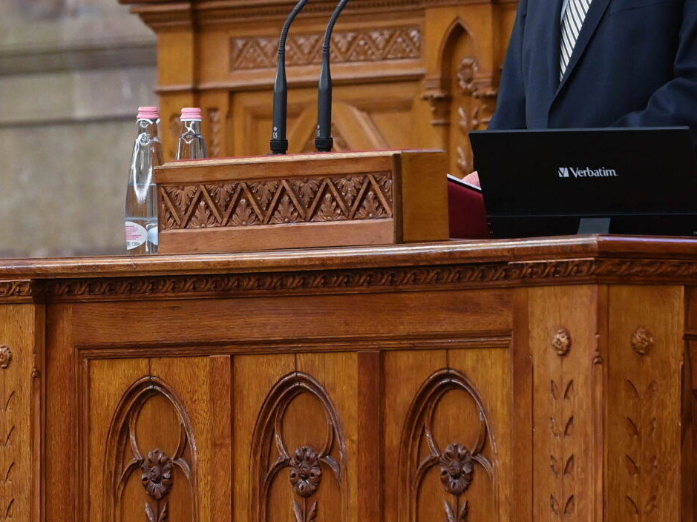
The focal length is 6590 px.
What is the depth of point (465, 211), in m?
11.472
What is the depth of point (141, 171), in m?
14.232
